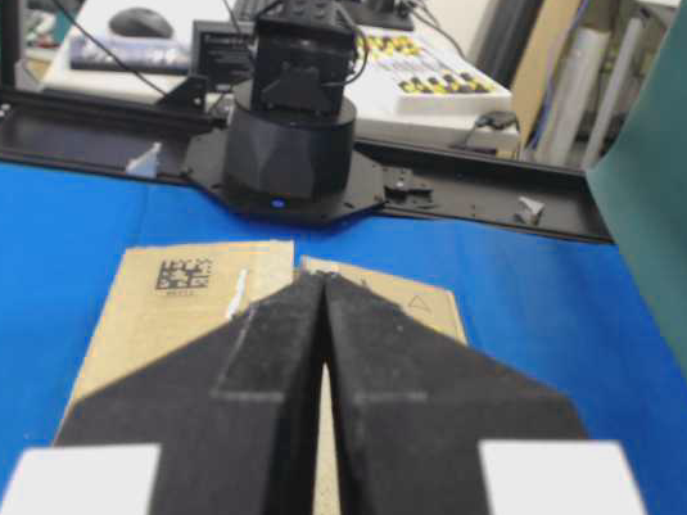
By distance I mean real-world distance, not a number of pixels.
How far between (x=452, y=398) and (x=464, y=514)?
1.3cm

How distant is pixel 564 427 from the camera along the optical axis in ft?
0.246

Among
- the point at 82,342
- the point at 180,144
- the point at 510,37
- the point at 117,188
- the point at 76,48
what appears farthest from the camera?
the point at 510,37

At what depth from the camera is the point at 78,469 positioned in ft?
0.228

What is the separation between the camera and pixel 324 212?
798 mm

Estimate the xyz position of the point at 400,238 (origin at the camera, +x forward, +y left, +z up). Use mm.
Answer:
(812, -55, 19)

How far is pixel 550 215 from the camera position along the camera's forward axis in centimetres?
94.3

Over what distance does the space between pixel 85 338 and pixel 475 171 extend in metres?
0.562

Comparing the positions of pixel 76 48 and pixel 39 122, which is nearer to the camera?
pixel 39 122

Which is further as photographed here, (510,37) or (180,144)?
(510,37)

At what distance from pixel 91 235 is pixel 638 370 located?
47.2 cm

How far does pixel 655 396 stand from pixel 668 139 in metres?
0.280

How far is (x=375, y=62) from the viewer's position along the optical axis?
133.7 cm

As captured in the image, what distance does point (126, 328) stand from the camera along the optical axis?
430mm

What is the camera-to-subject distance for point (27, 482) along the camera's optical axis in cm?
6.8

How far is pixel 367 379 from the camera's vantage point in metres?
0.085

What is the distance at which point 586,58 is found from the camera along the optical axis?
10.131ft

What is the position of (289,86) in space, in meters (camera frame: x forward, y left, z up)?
(0.749, 0.048, 0.153)

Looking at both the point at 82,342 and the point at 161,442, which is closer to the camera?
the point at 161,442

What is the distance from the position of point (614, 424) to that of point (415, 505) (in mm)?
598

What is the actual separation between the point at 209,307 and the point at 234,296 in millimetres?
19

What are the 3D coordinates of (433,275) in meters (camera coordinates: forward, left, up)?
(0.763, -0.082, -0.016)

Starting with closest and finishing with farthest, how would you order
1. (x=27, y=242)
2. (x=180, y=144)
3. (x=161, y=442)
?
(x=161, y=442) < (x=27, y=242) < (x=180, y=144)
